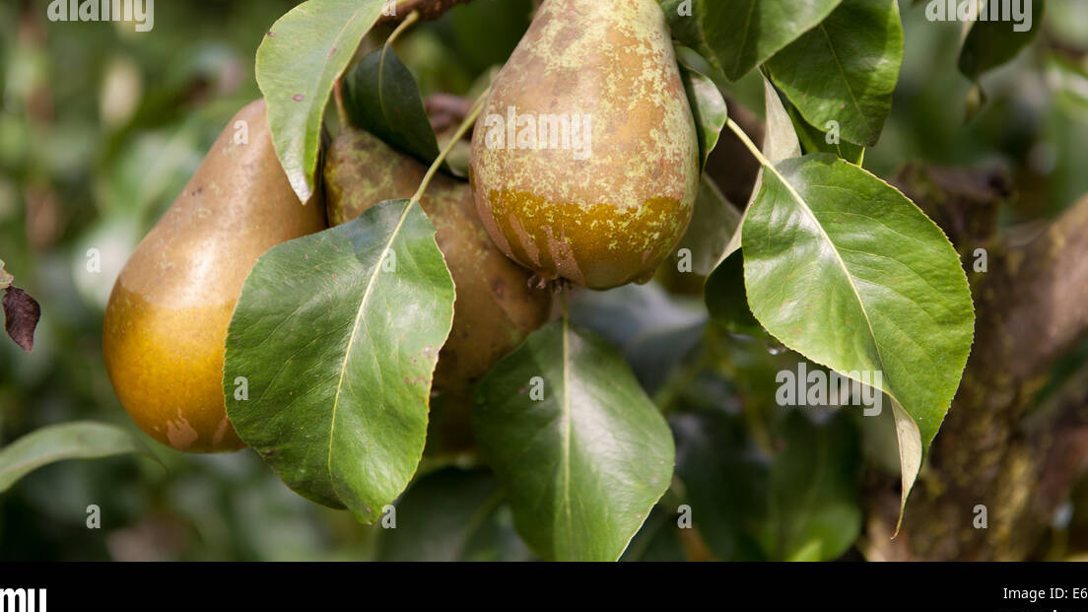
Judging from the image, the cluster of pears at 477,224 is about 17.5 cm long.
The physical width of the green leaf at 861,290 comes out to 5.1 cm.
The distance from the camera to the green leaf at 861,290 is 41.2 cm.
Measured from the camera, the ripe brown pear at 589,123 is 40.0 cm away.
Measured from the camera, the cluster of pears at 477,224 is 44.8 cm away.
